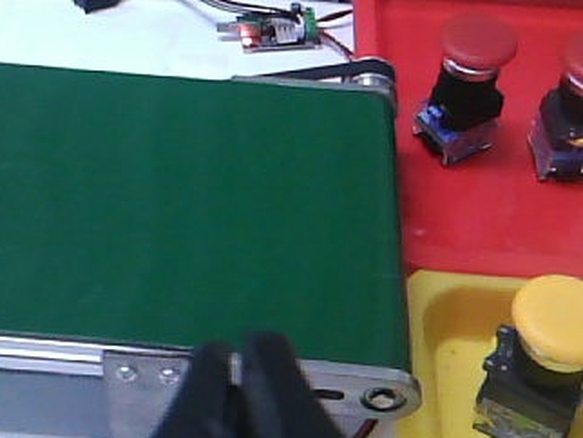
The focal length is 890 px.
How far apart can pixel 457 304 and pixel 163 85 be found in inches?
6.53

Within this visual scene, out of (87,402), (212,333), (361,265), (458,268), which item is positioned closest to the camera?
(212,333)

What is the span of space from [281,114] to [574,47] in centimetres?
14.9

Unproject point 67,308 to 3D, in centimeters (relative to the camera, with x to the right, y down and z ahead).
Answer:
(-8.2, 3.3, 32.5)

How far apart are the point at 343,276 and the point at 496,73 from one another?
0.150 metres

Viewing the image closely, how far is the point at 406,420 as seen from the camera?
0.357 m

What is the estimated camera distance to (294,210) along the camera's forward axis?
0.367 meters

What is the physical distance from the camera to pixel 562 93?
452 millimetres

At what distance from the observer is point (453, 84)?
1.463 feet

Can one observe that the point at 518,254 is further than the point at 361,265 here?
Yes

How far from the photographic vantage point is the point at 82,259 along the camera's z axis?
1.118ft

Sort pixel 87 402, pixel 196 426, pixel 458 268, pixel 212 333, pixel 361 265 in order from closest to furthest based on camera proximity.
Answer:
pixel 196 426
pixel 212 333
pixel 361 265
pixel 87 402
pixel 458 268

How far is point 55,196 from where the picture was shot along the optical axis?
1.184 feet

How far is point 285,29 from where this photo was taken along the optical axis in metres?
0.548

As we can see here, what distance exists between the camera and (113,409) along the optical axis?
0.344m

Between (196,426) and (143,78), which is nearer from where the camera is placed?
(196,426)

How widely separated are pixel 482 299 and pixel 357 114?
0.099m

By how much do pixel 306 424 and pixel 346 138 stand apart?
0.313 metres

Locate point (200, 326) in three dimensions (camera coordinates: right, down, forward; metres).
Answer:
(-0.033, 0.039, 0.327)

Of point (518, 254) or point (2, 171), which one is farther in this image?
point (518, 254)

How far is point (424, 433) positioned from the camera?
0.355 meters

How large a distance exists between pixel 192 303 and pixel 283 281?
0.036m

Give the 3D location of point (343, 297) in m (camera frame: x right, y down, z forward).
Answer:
(0.019, 0.030, 0.341)
